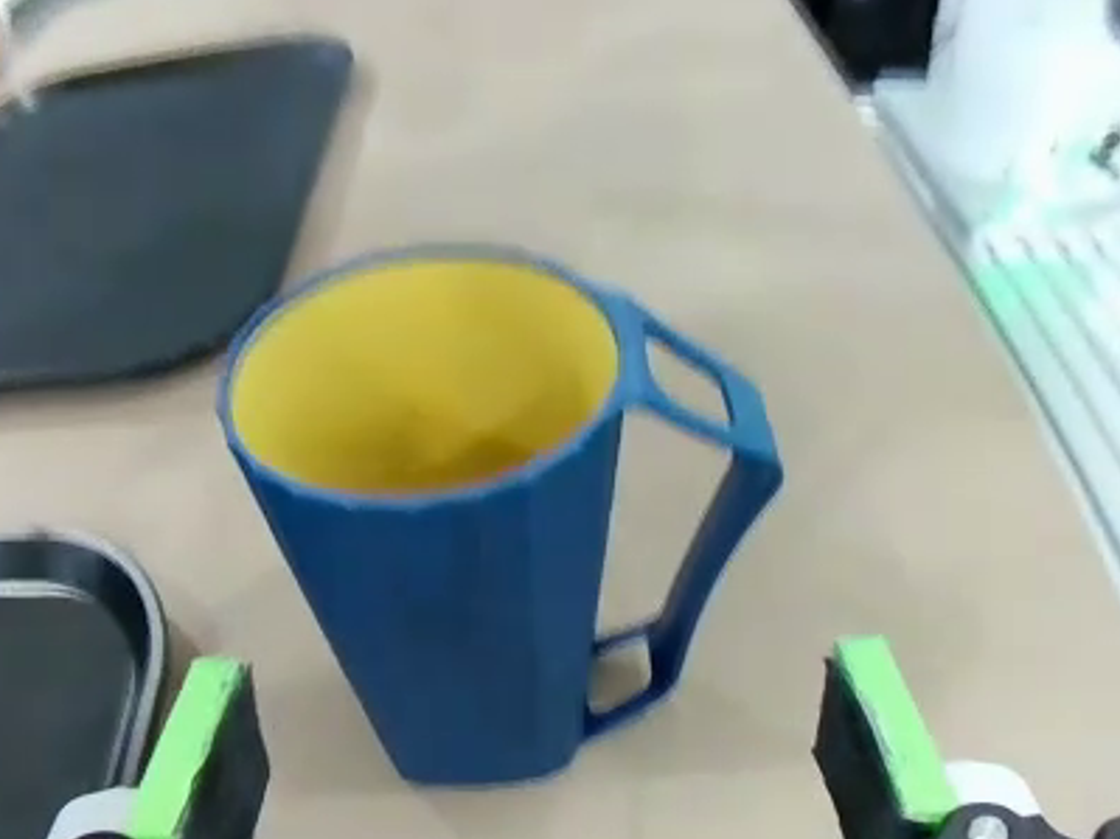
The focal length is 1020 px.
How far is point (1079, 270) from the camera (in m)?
0.639
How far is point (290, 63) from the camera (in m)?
0.618
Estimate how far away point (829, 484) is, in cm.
32.1
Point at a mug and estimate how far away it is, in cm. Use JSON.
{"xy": [475, 495], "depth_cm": 16.4}
